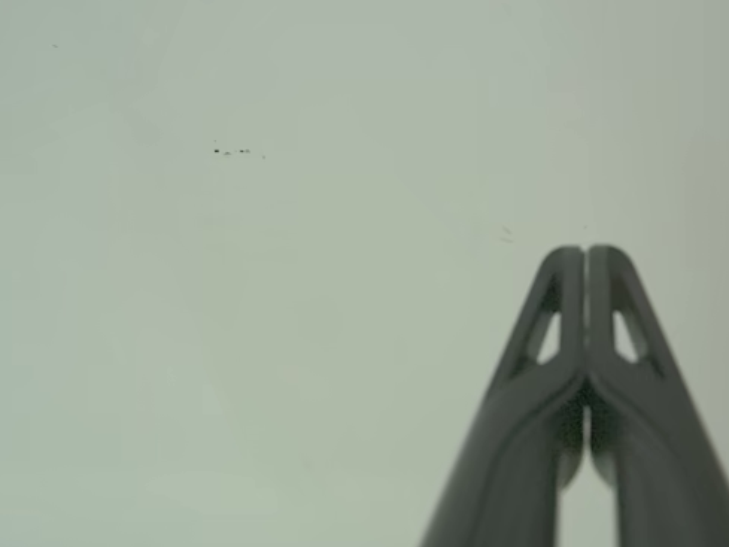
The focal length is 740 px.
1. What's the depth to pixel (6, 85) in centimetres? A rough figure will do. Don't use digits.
sixty-three centimetres
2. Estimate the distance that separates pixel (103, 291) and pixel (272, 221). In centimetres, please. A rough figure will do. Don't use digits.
eighteen centimetres
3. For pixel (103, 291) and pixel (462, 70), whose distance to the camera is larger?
pixel (103, 291)
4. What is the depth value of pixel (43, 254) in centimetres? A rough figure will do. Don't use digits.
seventy centimetres
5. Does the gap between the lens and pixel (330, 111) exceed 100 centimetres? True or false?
false
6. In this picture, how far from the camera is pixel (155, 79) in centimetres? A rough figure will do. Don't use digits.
fifty-nine centimetres
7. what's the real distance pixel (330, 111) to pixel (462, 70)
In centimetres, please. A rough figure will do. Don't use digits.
eleven centimetres
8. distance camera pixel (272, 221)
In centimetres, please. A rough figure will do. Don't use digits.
sixty-three centimetres
